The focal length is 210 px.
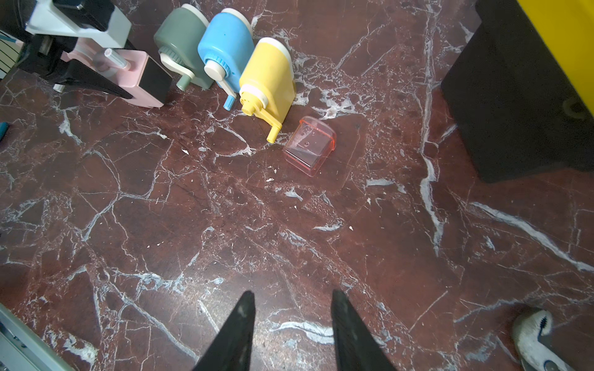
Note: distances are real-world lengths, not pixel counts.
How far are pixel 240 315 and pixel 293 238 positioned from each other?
0.20 m

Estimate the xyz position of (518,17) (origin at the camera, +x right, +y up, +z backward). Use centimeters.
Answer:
(17.8, 12.1, -16.3)

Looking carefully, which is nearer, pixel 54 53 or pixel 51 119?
pixel 54 53

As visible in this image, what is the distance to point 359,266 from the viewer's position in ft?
0.82

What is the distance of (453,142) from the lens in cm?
27.2

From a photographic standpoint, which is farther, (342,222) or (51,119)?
(51,119)

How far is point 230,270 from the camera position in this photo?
0.27 m

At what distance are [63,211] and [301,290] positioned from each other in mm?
386

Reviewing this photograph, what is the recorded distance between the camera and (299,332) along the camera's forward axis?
242 mm

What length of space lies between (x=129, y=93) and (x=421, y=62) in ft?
1.43

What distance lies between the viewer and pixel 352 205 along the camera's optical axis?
27.0 centimetres

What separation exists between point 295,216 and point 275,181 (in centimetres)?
5.5

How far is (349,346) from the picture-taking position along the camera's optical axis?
0.230 feet

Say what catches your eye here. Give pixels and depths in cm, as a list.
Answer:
- tray (310, 146): 26.9 cm

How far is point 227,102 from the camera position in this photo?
1.029 ft

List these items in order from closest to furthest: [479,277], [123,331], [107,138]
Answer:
[479,277], [123,331], [107,138]

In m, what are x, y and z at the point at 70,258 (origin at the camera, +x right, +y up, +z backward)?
(-0.325, -0.104, -0.305)

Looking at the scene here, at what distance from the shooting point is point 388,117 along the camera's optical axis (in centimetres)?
29.4
